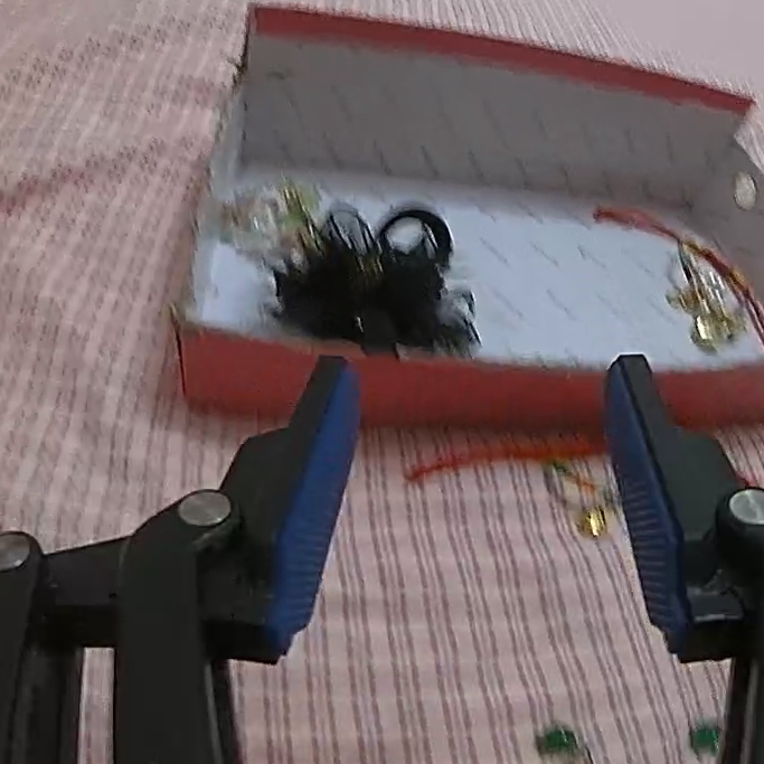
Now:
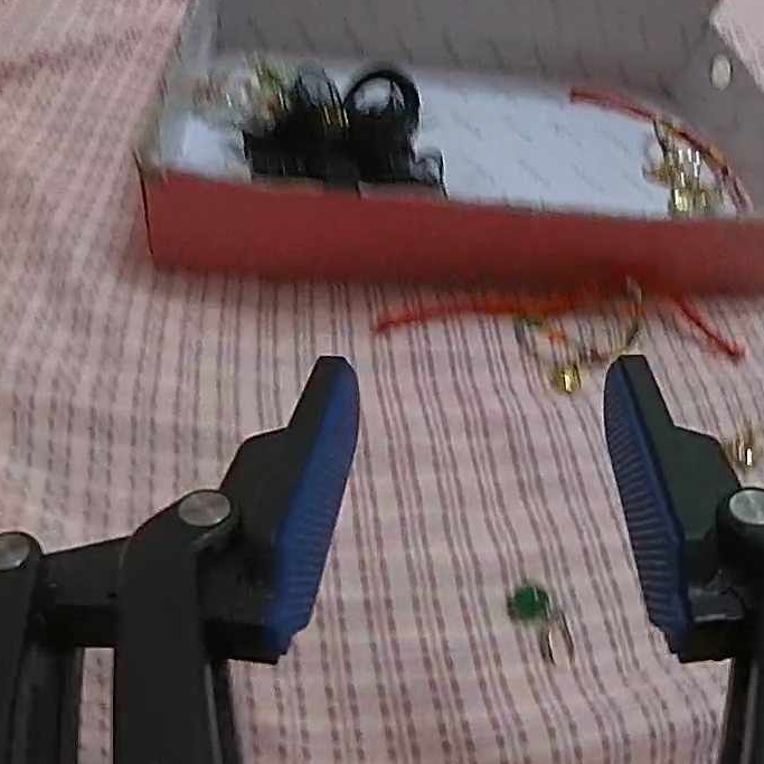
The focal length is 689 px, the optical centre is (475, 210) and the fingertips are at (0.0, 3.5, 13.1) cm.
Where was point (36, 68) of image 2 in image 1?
[59, 184]
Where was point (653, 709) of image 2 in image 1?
out of view
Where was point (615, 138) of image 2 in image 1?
[640, 260]
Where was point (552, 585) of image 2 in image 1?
[579, 725]
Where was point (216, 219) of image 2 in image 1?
[252, 375]
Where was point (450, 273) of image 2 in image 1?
[480, 420]
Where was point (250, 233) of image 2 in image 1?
[286, 387]
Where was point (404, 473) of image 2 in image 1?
[439, 622]
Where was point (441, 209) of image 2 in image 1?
[474, 368]
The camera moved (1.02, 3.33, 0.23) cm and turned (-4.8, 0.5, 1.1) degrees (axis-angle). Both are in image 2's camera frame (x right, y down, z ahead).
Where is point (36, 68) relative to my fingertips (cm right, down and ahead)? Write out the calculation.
Same point in image 1: (59, 184)
Lens distortion: too large to triangulate
Estimated depth: about 26.3 cm
Right of the camera: about -20.0 cm
Down from the camera: about -6.5 cm
From the fingertips = (right, down, depth) - fingertips = (-20.0, -6.5, 26.3) - (0.0, 3.5, 13.1) = (-20.0, -10.0, 13.2) cm
If I closed now, would that point be between the fingertips? no
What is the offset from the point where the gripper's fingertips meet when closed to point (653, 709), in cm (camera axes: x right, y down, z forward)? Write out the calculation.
Same point in image 1: out of view, so can't triangulate
Estimated depth: about 14.3 cm
Right of the camera: about 4.8 cm
Down from the camera: about 13.3 cm
From the fingertips = (right, down, depth) - fingertips = (4.8, 13.3, 14.3) - (0.0, 3.5, 13.1) = (4.8, 9.8, 1.2) cm
If I closed now, would that point be between the fingertips? no
